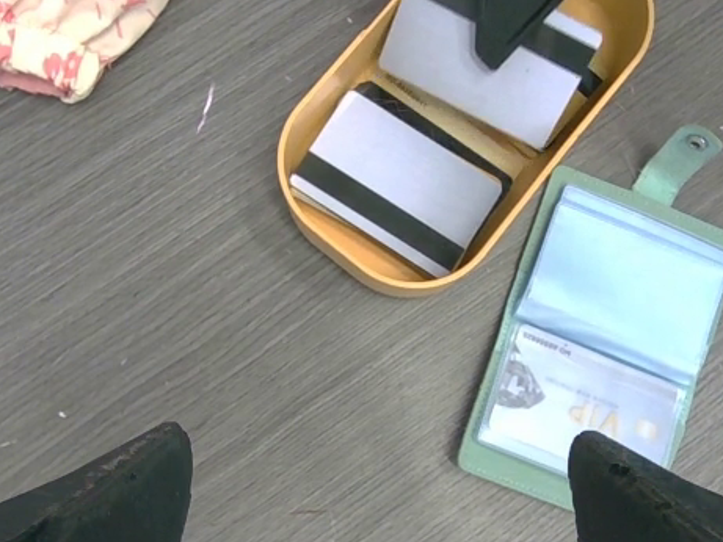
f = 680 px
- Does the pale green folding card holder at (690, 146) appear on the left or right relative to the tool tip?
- Easy: right.
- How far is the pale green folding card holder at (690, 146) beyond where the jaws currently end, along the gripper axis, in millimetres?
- 193 mm.
